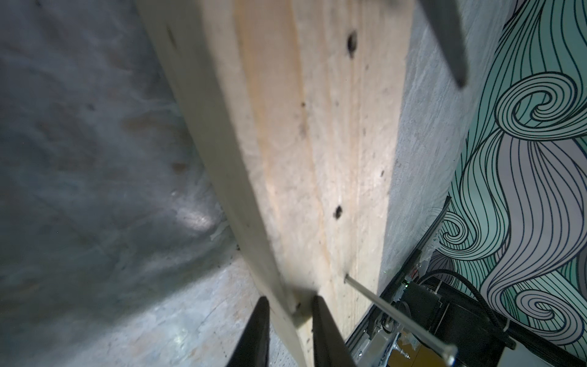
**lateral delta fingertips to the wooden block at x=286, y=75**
left 0.001 meters

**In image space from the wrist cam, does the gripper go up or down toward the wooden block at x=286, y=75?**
up

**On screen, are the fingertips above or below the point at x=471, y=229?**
below

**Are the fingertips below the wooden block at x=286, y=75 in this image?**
yes

